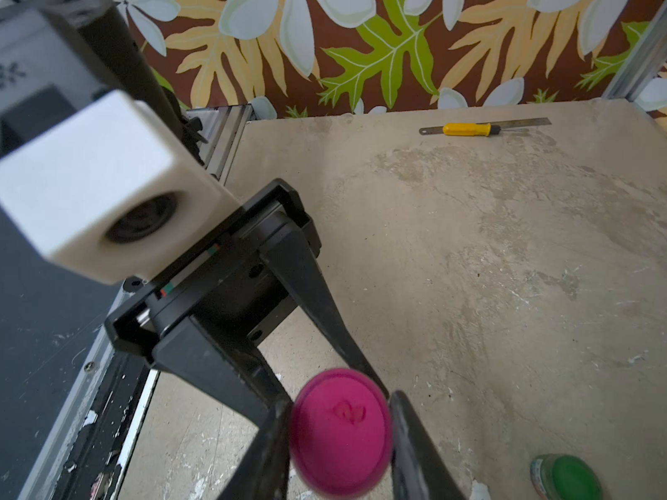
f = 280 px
Question: What is the depth value of the pink lid located at (341, 433) (centimetres)?
Answer: 8.5 cm.

Question: From the pink lid located at (341, 433), how far is the spot at pixel (17, 293) (centimetres)?
Answer: 51.4 cm.

Question: So how far away from us is the spot at pixel (162, 346) in this picture (centimetres)?
Answer: 11.2 cm.

Question: depth of the spot at pixel (457, 339)
In centimetres, please.
Answer: 29.7 cm.

